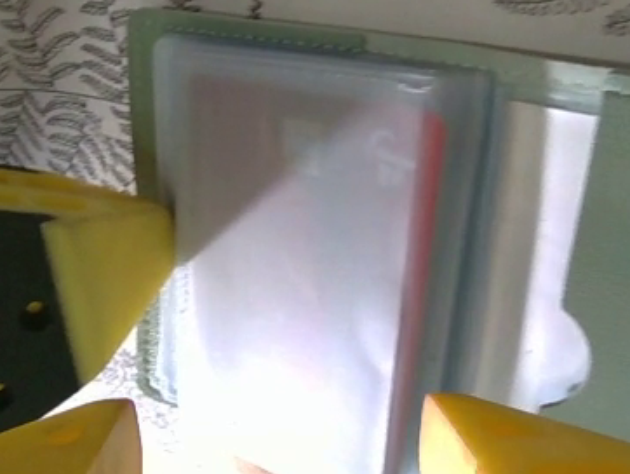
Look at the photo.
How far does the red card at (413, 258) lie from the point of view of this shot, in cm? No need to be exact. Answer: 13cm.
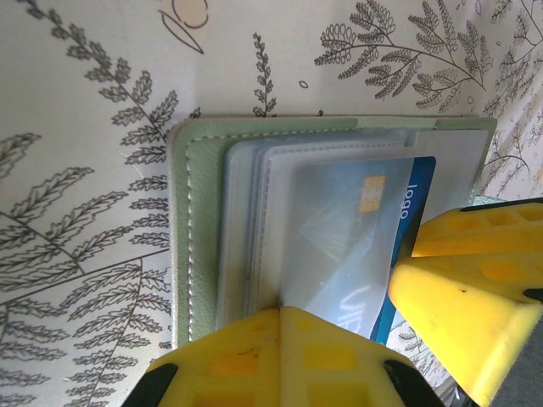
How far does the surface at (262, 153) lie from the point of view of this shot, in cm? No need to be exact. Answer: 8cm.
